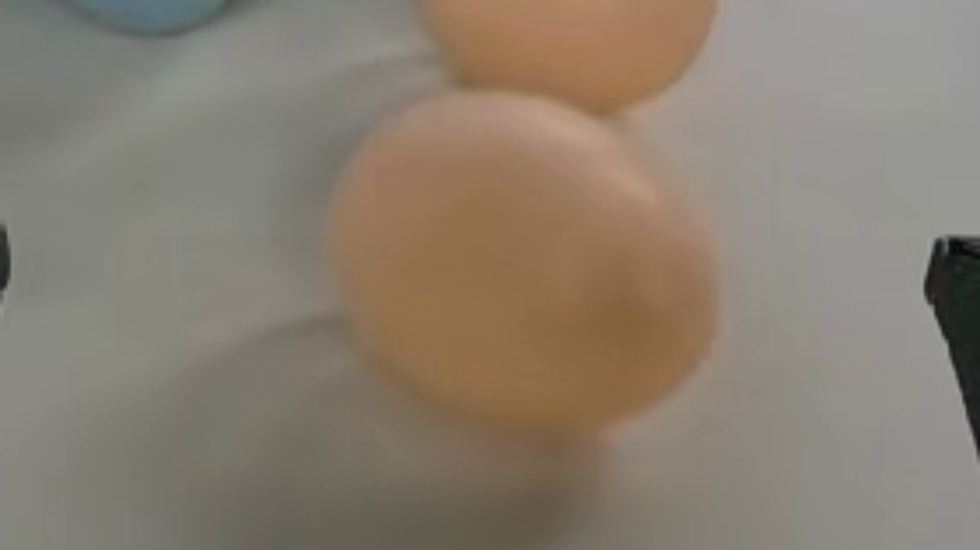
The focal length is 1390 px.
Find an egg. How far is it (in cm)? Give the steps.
Pixel: (526, 271)
Edges: (334, 264), (715, 264)
Size in pixels = 715 - 334 = 381 px
Physical size ≈ 4.6 cm
Distance from the camera = focal length × physical size / size in pixels = 1390 × 4.6 / 381 = 16.8 cm
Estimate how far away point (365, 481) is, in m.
0.17
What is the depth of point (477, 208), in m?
0.16
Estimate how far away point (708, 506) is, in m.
0.17
